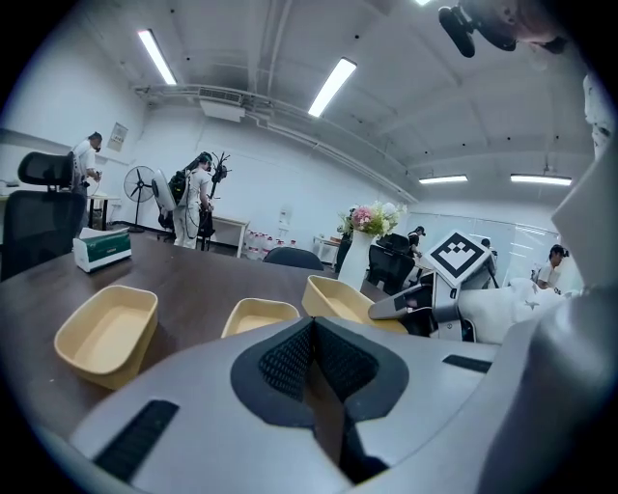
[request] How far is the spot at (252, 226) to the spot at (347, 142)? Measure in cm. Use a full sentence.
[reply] A string stretched from the spot at (252, 226) to the spot at (347, 142) would measure 307.6 cm.
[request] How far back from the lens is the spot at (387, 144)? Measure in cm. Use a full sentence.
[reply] In this image, the depth of the spot at (387, 144) is roughly 314.0 cm.
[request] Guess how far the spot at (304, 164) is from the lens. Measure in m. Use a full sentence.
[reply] The estimated depth of the spot at (304, 164) from the camera is 3.174 m.
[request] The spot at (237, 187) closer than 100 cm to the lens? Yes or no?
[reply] no
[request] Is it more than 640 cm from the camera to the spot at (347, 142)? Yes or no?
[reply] no
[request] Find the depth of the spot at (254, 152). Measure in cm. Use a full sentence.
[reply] Along the camera's viewing axis, the spot at (254, 152) is 277.7 cm out.
